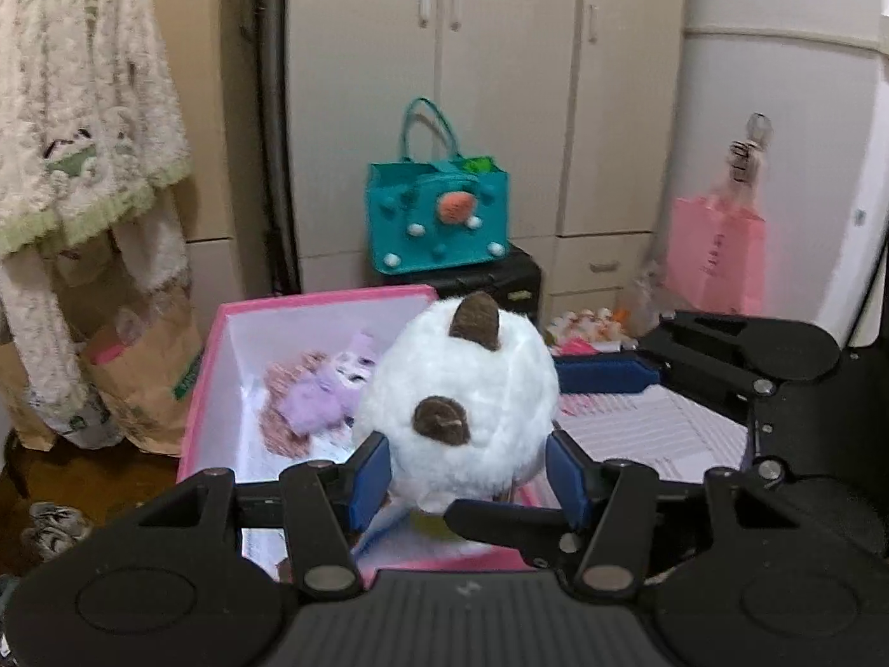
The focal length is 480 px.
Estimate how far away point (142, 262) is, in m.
0.958
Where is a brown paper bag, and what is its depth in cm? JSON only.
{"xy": [143, 377], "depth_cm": 86.8}
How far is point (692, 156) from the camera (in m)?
1.173
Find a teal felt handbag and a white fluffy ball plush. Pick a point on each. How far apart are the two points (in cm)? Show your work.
Teal felt handbag: pixel (439, 218), depth ≈ 94.4 cm
White fluffy ball plush: pixel (458, 412), depth ≈ 14.6 cm
Difference in the image plane ≈ 25.8 cm
Depth difference = 94.4 - 14.6 = 79.8 cm
Total distance = √(difference in the image plane² + depth difference²) = √(25.8² + 79.8²) = 83.9 cm
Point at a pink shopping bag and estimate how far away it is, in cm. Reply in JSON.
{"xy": [715, 262], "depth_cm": 103.8}
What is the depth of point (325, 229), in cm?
107.9
